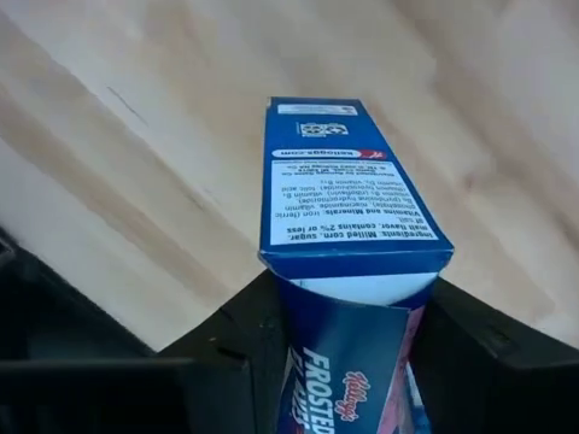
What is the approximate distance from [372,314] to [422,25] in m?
0.21

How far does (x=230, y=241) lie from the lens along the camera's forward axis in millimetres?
299

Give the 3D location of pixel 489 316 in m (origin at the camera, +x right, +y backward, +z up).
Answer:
(0.037, -0.070, -0.018)

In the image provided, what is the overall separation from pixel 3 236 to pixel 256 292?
1.041 feet

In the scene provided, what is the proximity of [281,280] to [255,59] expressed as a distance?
20.3 centimetres

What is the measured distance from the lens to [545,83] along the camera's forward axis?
0.23 m

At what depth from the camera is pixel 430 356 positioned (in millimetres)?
81

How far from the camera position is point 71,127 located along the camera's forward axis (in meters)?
0.28

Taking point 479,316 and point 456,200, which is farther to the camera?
point 456,200

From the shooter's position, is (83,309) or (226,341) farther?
(83,309)

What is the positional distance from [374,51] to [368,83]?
0.76 inches

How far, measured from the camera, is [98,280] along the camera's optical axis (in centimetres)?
33.0

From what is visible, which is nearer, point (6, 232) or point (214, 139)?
point (214, 139)

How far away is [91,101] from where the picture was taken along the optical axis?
0.28 meters

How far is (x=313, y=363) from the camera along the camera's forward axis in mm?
86

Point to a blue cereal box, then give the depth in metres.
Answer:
(348, 192), 0.099 metres

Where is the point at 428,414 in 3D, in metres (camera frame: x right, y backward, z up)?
(0.030, -0.083, -0.043)

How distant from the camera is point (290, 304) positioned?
8.3 centimetres
